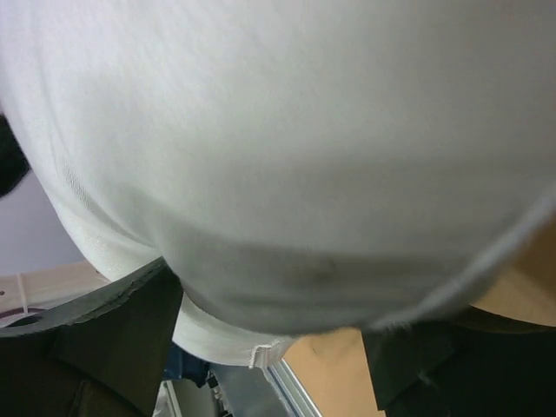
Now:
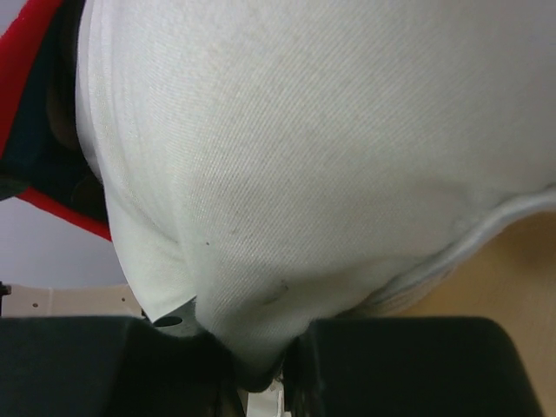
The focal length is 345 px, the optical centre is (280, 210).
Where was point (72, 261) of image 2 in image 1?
[50, 237]
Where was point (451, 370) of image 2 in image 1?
on the gripper
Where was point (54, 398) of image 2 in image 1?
on the gripper
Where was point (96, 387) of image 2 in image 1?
on the gripper
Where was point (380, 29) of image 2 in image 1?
out of view
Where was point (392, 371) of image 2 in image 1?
on the gripper
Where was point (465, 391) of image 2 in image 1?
on the gripper
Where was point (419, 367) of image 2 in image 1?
on the gripper
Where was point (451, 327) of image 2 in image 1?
on the gripper
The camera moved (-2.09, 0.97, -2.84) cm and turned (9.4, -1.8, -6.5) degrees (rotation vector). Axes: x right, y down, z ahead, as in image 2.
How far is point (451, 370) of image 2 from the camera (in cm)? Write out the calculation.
Match in image 1: it moves with the camera, so can't triangulate
Depth by eye ≈ 3.1 cm
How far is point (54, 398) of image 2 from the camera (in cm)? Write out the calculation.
Match in image 1: it moves with the camera, so can't triangulate
Depth by eye ≈ 3.0 cm
